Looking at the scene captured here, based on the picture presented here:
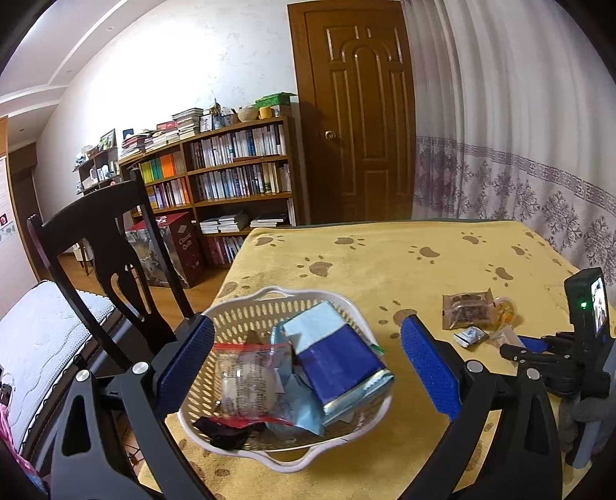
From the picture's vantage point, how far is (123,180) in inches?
64.96

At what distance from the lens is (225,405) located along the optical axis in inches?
5.00

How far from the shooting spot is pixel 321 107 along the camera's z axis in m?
1.44

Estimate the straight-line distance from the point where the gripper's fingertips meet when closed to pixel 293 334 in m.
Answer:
0.09

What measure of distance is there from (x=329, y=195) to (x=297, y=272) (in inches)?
56.62

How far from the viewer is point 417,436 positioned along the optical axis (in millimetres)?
154

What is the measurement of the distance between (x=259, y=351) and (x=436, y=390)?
127mm

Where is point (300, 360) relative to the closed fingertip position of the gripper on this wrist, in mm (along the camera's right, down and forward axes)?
(-4, 55, 50)

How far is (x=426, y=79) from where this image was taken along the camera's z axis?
0.98 m

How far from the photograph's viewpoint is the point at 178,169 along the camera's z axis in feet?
5.33

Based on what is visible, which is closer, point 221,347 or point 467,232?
point 221,347

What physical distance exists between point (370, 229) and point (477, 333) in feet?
1.14

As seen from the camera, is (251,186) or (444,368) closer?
(444,368)

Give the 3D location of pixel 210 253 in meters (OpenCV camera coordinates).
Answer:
(-0.800, 0.012, 1.883)

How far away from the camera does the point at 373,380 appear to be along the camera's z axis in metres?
0.14

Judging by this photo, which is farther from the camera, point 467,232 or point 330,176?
point 330,176

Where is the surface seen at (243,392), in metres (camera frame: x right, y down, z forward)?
(-0.041, 0.093, 0.132)

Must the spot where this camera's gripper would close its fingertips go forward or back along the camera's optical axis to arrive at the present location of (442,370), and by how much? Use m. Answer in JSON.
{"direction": "back", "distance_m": 0.063}

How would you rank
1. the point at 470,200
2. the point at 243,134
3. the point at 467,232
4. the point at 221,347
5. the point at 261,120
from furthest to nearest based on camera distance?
1. the point at 243,134
2. the point at 261,120
3. the point at 470,200
4. the point at 467,232
5. the point at 221,347

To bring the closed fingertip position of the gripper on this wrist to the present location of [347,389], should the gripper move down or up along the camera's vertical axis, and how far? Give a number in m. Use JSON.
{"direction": "down", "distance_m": 0.059}

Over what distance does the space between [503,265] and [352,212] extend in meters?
1.47

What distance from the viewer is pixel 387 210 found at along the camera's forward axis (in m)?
1.73

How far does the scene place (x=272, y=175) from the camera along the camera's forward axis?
154.4 cm

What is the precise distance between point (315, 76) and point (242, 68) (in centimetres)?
56.4

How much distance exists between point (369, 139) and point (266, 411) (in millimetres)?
1718

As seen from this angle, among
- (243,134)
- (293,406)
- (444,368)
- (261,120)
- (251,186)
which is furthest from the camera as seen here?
(251,186)

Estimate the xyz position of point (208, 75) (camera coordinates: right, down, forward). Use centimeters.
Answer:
(-77.2, -140.2, 137.6)
